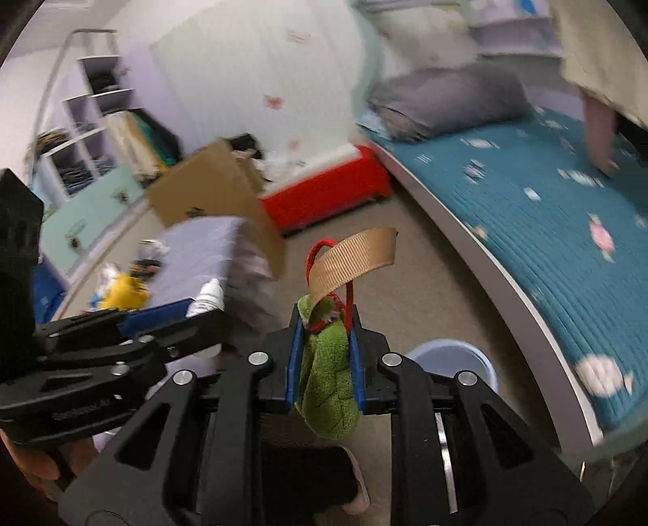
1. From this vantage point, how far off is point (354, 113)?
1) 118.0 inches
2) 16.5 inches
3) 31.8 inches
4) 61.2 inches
4)
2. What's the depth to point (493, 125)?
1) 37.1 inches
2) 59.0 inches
1)
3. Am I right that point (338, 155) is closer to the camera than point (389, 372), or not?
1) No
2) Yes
1)
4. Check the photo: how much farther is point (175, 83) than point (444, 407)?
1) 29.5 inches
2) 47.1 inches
2)
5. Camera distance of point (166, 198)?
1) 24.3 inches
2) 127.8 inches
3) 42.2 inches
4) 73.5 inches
3)
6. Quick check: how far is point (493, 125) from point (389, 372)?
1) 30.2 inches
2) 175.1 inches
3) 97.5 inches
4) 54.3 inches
4)
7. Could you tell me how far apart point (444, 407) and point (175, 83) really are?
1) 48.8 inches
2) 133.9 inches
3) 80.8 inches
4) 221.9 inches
3)
